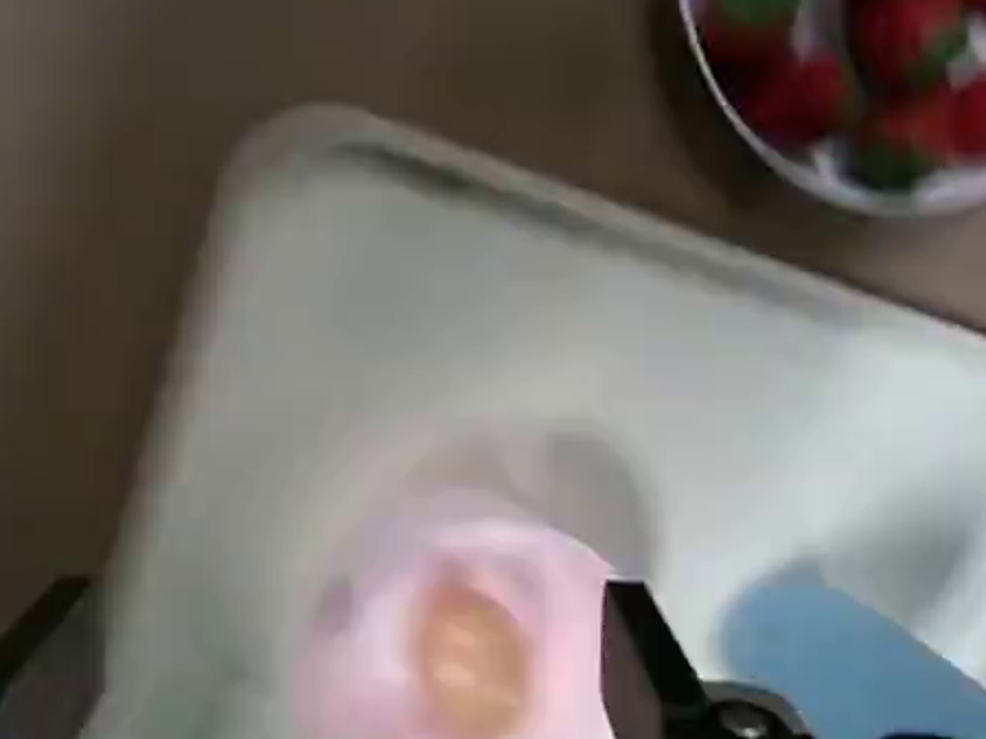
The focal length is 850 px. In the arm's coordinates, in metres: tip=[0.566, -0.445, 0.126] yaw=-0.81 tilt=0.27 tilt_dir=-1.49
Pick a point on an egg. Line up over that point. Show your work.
Egg: at (465, 652)
Going straight down, the gripper lands at: (299, 362)
Gap right in the picture ≈ 0.054 m
Gap up in the picture ≈ -0.113 m
Picture right, in the arm's axes = (cos(yaw), sin(yaw)) = (cos(-0.81), sin(-0.81)) = (0.689, -0.724)
Picture up, in the arm's axes = (-sin(yaw), cos(yaw)) = (0.724, 0.689)
Move = gap right × picture right + gap up × picture up = 0.054 × (0.689, -0.724) + (-0.113) × (0.724, 0.689) = (-0.045, -0.117) m
New position = tip + move = (0.566, -0.445) + (-0.045, -0.117) = (0.521, -0.562) m
Length of the move = √((-0.045)² + (-0.117)²) = 0.125 m
Lined up before the move (within 0.02 m)? 0.125 ≥ 0.02, so no
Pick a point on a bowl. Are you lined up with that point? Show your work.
Bowl: at (421, 705)
Going straight down, the gripper lands at: (299, 362)
Gap right in the picture ≈ 0.038 m
Gap up in the picture ≈ -0.131 m
Picture right, in the arm's axes = (cos(yaw), sin(yaw)) = (cos(-0.81), sin(-0.81)) = (0.689, -0.724)
Picture up, in the arm's axes = (-sin(yaw), cos(yaw)) = (0.724, 0.689)
Move = gap right × picture right + gap up × picture up = 0.038 × (0.689, -0.724) + (-0.131) × (0.724, 0.689) = (-0.069, -0.118) m
New position = tip + move = (0.566, -0.445) + (-0.069, -0.118) = (0.497, -0.563) m
Length of the move = √((-0.069)² + (-0.118)²) = 0.137 m
Lined up (within 0.02 m)? 0.137 ≥ 0.02, so no
